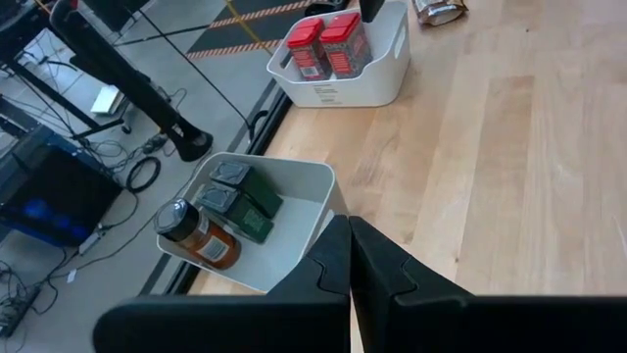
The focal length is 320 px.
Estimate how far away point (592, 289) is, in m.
0.248
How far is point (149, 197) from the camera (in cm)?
201.5
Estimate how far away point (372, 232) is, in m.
0.089
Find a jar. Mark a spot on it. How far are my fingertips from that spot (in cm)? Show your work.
Where the fingertips would meet: pixel (345, 235), depth ~ 11.0 cm
Jar: pixel (183, 226), depth ~ 32.8 cm
Ahead = object depth - fingertip depth = 32.8 - 11.0 = 21.8 cm
Right of the fingertips ~ -14.7 cm
Down from the fingertips ~ 2.9 cm
Total distance = sqrt(ahead**2 + right**2 + down**2) = sqrt(21.8**2 + (-14.7)**2 + 2.9**2) = 26.5 cm
